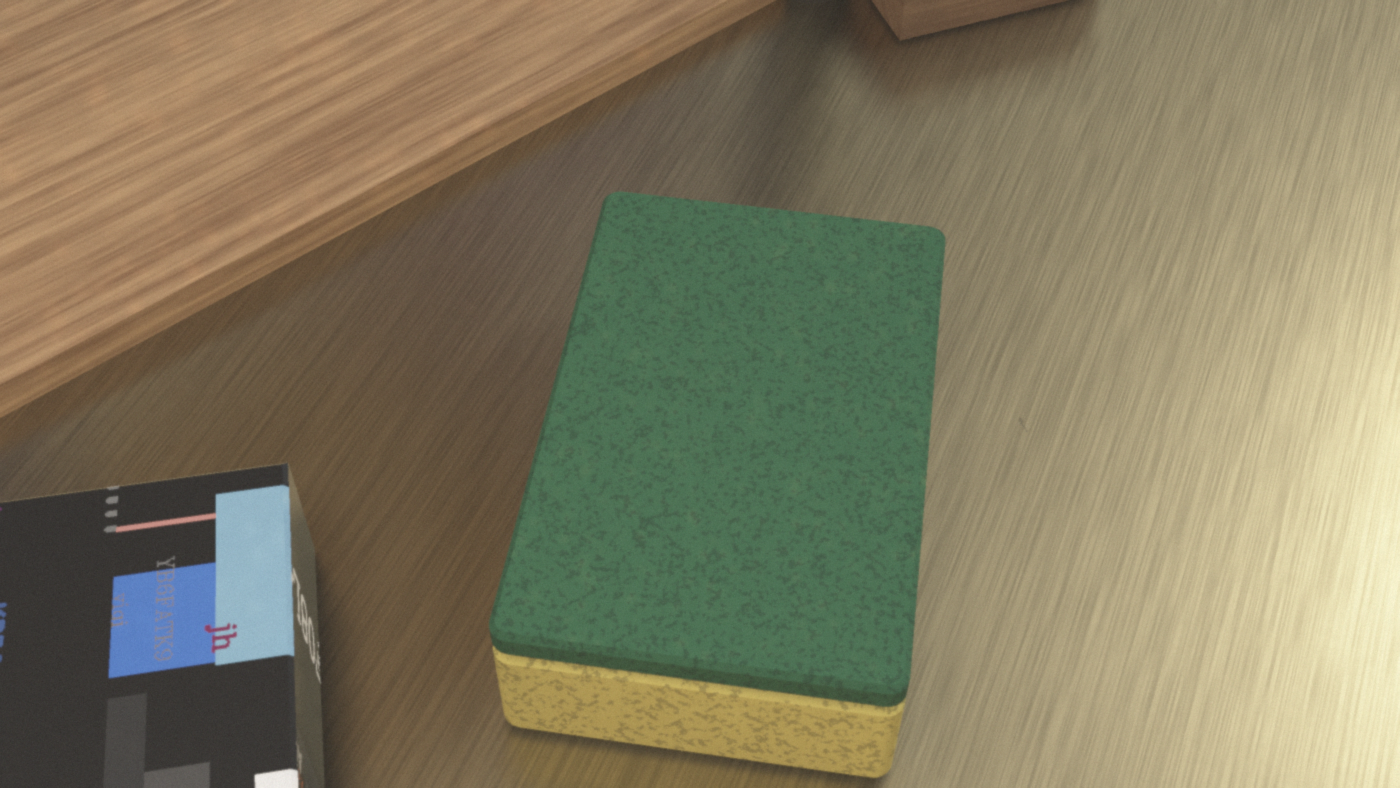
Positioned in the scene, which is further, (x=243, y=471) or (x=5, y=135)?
(x=5, y=135)

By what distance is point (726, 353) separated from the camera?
28.8 cm

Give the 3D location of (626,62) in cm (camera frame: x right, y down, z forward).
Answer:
(-1.7, -7.6, 37.7)

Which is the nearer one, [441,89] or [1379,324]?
[1379,324]

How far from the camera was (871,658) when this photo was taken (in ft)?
0.820

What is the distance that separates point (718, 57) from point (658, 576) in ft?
0.550

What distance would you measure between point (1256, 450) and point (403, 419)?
164 millimetres

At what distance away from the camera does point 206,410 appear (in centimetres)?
31.9

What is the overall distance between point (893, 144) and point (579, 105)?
7.2cm

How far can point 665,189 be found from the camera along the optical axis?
359 millimetres

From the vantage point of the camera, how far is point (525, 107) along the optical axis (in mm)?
364

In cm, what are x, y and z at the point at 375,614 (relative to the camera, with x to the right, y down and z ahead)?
(-5.7, 3.9, 29.0)

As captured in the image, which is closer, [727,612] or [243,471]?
[727,612]

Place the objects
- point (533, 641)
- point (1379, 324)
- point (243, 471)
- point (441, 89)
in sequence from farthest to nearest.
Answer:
point (441, 89) > point (1379, 324) > point (243, 471) > point (533, 641)

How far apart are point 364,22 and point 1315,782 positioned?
0.258 meters

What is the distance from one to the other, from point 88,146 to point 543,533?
0.159 m

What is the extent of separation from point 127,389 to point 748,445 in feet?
0.423

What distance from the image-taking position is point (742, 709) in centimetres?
25.8

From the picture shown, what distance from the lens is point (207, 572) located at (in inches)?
10.33

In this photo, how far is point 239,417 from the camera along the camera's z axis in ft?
1.042

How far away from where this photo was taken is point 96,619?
0.842 ft

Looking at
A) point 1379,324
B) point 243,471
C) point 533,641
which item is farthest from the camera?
point 1379,324

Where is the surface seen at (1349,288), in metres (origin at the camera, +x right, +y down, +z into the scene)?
(0.135, -0.022, 0.342)
